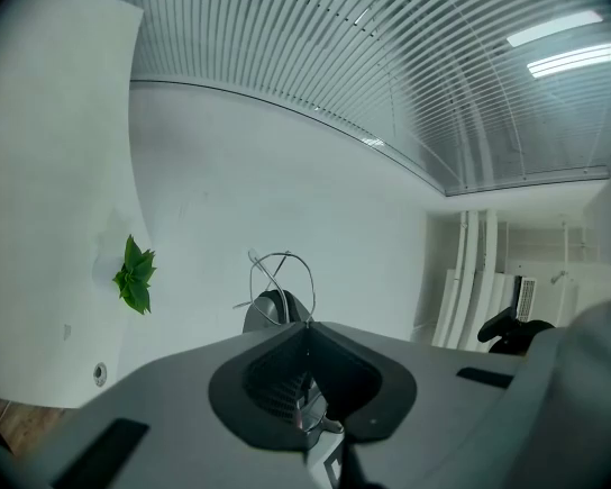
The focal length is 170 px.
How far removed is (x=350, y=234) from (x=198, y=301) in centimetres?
75.6

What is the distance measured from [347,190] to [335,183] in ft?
0.247

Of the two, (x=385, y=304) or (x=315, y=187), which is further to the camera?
(x=385, y=304)

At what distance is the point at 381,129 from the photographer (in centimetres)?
52.3

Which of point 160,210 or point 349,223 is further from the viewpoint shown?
point 349,223

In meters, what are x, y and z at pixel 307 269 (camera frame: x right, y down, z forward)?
(0.007, 0.112, 0.760)

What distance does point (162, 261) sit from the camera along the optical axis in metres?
0.560

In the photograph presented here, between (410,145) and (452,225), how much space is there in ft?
3.195

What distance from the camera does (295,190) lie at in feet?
2.375

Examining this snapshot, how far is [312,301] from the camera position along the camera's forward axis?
780 millimetres

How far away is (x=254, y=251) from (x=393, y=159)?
72.7 centimetres

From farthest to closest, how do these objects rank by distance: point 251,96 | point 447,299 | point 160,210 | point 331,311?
point 447,299, point 331,311, point 160,210, point 251,96

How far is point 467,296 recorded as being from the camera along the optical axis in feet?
2.825

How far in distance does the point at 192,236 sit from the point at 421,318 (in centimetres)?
158.5

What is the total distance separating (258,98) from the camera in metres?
0.424

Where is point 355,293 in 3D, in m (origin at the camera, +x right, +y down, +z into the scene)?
(0.264, 0.266, 0.864)

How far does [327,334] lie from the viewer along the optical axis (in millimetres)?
85

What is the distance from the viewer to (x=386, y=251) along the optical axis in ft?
3.021

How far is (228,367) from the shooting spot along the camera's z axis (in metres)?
0.059

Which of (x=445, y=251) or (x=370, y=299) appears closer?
(x=370, y=299)

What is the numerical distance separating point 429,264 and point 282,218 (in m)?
1.123

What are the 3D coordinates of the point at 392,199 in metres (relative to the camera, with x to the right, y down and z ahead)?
(0.517, -0.266, 0.914)

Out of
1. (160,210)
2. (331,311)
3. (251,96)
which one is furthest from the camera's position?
(331,311)
